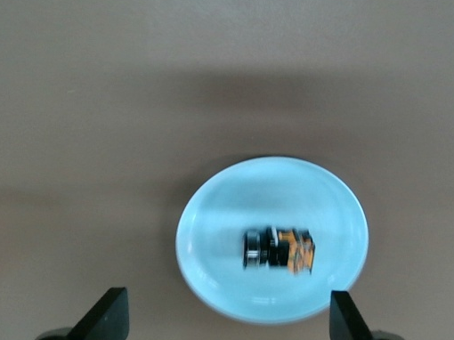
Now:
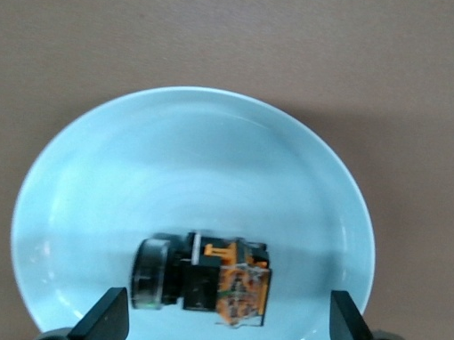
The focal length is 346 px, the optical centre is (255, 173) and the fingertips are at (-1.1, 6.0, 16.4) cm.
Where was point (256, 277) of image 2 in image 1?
[307, 249]
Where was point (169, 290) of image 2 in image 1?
[263, 258]
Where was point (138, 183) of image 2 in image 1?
[236, 204]
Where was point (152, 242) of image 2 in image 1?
[250, 233]
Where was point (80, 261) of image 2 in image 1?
[207, 247]
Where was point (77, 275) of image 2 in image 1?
[206, 255]
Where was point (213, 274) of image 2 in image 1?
[286, 249]
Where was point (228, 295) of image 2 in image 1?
[293, 259]
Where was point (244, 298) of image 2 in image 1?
[301, 260]
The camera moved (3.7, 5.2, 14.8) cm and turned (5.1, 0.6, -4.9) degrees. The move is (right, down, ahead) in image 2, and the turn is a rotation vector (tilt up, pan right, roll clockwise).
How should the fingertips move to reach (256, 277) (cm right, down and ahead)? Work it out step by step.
Match in image 1: (307, 249)
Lens distortion: small
With the camera's turn undone = (307, 249) rotated by (-5.1, -0.6, 4.9) degrees = (296, 286)
Shift in x = 296 - 256 = 40 px
Pixels from centre = 296 - 255 = 41 px
Depth = (focal length × move right - pixels from centre × move ahead) / shift = (346 × 3.7 - 41 × 14.8) / 40 = (1280.2 - 606.8) / 40 = 673.4 / 40 = 16.8 cm
Right of the camera = (x - centre x) × depth / focal length = (256 - 255) × 16.8 / 346 = 0.0 cm
Down from the camera = (y - centre y) × depth / focal length = (277 - 173) × 16.8 / 346 = 5.0 cm
Offset = (right, down, depth) - fingertips = (0.0, 5.0, 16.8) - (-1.1, 6.0, 16.4) = (1.1, -1.0, 0.4) cm
Would the fingertips close on that exact spot? maybe
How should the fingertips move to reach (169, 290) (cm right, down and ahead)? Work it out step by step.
Match in image 1: (263, 258)
Lens distortion: small
With the camera's turn undone = (263, 258) rotated by (-5.1, -0.6, 4.9) degrees = (251, 292)
Shift in x = 251 - 169 = 82 px
Pixels from centre = 251 - 255 = -4 px
Depth = (focal length × move right - pixels from centre × move ahead) / shift = (346 × 3.7 - (-4) × 14.8) / 82 = (1280.2 - (-59.2)) / 82 = 1339.4 / 82 = 16.3 cm
Right of the camera = (x - centre x) × depth / focal length = (169 - 255) × 16.3 / 346 = -4.1 cm
Down from the camera = (y - centre y) × depth / focal length = (290 - 173) × 16.3 / 346 = 5.5 cm
Offset = (right, down, depth) - fingertips = (-4.1, 5.5, 16.3) - (-1.1, 6.0, 16.4) = (-3.0, -0.5, -0.1) cm
Would the fingertips close on that exact spot? maybe
